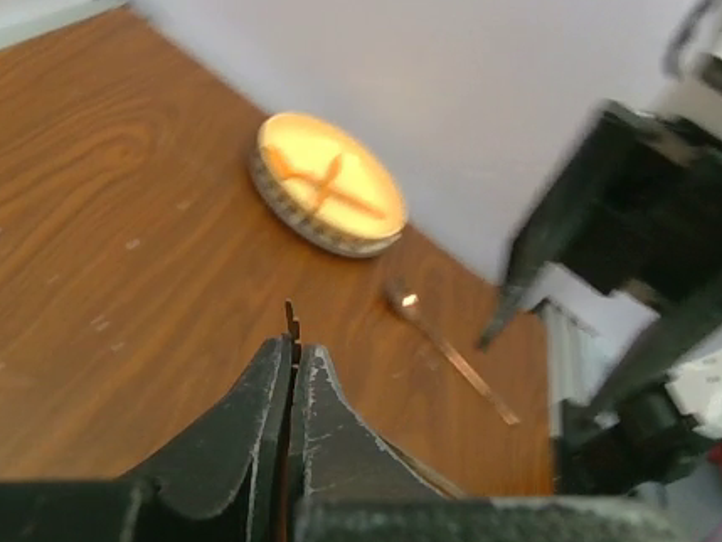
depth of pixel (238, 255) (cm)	62.6
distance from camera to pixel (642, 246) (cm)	31.5
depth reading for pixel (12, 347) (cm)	42.7
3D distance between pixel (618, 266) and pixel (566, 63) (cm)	53.6
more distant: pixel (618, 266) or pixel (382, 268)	pixel (382, 268)
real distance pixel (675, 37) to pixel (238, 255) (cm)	55.2
